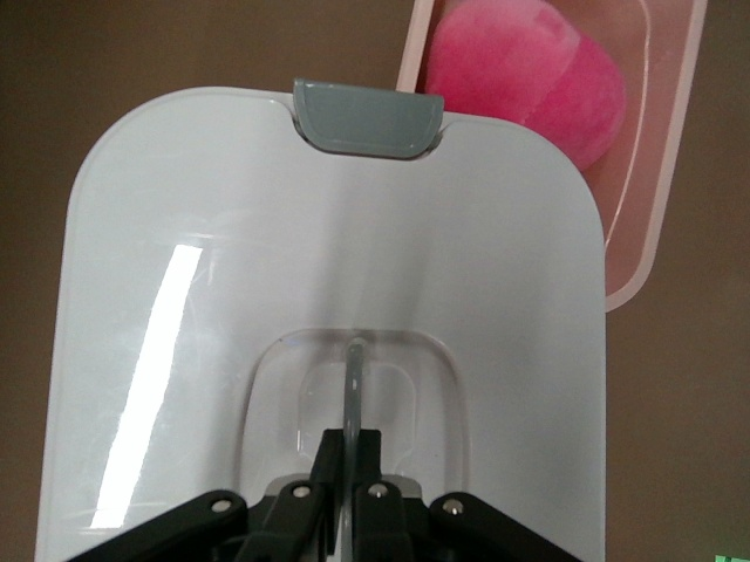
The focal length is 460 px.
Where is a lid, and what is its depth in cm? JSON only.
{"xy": [236, 294], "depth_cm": 17.9}
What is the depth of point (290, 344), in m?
0.183
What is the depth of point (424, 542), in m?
0.107
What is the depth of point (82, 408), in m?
0.167
